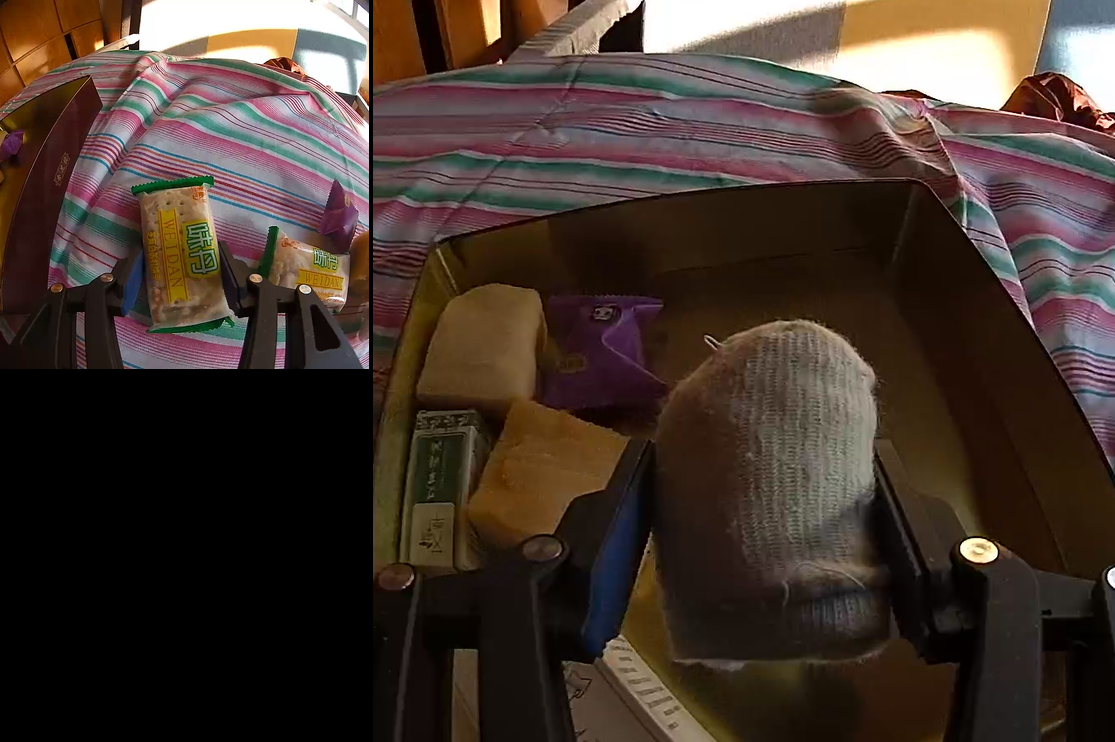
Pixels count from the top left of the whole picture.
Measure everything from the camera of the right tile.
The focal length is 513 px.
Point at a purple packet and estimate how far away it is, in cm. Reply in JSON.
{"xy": [604, 358], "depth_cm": 21.8}
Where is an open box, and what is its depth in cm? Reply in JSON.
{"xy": [994, 308], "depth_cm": 22.9}
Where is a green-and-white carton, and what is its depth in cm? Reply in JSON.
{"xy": [441, 483], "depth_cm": 16.5}
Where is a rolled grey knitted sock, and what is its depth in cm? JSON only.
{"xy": [774, 483], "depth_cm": 9.5}
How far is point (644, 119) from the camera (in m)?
0.398
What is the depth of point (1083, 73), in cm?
76.3
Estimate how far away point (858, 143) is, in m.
0.391
